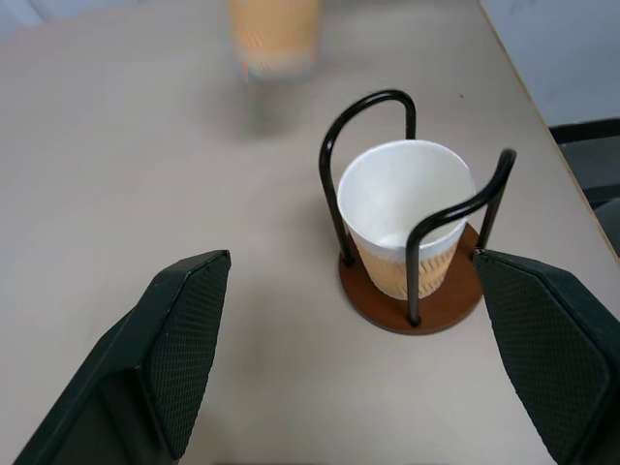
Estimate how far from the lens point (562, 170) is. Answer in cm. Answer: 30.7 centimeters, roughly.
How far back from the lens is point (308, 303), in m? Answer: Estimated at 0.279 meters.
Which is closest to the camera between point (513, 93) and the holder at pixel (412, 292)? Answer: The holder at pixel (412, 292) is closer.
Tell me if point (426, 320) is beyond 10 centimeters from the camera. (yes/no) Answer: Yes
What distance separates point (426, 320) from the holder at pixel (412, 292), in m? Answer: It comes to 0.044 meters.
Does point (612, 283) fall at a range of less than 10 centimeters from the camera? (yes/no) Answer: No
